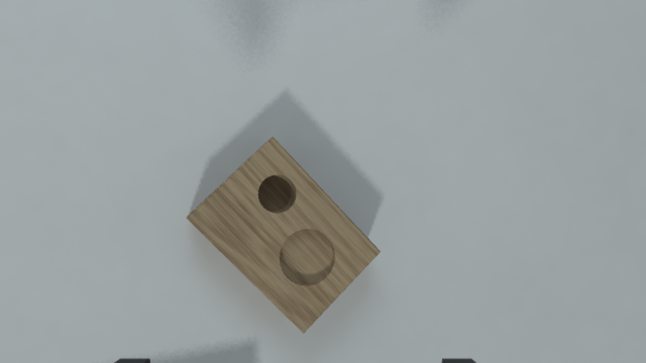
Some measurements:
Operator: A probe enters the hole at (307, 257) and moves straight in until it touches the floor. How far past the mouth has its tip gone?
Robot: 3mm
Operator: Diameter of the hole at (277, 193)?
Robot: 14mm
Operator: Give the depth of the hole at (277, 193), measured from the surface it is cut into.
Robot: 13mm
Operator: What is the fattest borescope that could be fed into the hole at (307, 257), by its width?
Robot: 22mm
